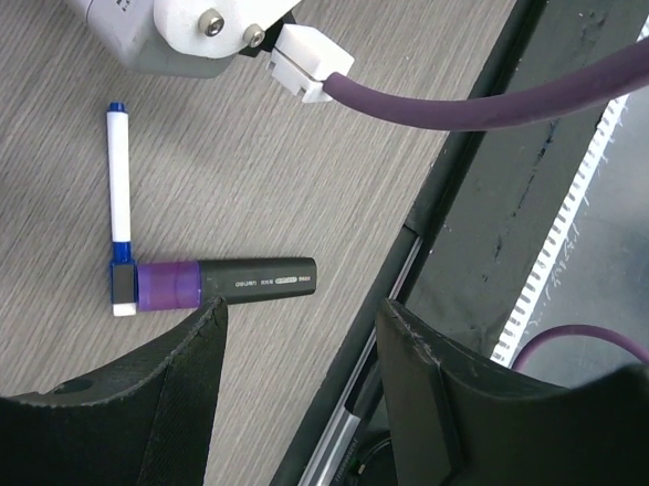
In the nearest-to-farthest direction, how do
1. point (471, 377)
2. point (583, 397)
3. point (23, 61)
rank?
point (583, 397) → point (471, 377) → point (23, 61)

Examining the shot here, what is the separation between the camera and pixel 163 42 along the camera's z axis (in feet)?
0.353

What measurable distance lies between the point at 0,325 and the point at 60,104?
0.378 ft

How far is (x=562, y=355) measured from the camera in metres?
0.398

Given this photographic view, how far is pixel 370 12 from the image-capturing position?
284 millimetres

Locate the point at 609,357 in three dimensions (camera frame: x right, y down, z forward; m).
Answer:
(0.282, 0.113, 0.428)

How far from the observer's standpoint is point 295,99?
267 millimetres

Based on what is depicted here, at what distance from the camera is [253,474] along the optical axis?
0.920ft

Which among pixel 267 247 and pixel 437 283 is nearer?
pixel 267 247

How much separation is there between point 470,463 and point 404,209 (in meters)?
0.251

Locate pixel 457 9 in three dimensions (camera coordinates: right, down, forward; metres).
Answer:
(0.095, -0.167, 0.313)

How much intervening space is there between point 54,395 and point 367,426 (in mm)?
277

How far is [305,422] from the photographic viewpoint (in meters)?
0.295

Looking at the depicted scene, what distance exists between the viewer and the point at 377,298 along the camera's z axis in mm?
315

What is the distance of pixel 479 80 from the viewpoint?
334 millimetres

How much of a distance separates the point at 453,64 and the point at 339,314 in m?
0.197

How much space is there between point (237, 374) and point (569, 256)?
0.306 m

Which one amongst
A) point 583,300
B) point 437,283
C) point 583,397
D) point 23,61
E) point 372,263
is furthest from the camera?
point 583,300

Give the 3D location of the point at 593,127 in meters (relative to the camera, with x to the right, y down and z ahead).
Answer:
(0.235, -0.101, 0.383)

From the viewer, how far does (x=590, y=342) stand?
414 millimetres

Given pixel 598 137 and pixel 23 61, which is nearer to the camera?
pixel 23 61

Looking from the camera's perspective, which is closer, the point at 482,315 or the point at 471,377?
the point at 471,377

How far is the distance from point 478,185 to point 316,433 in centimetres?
22.3
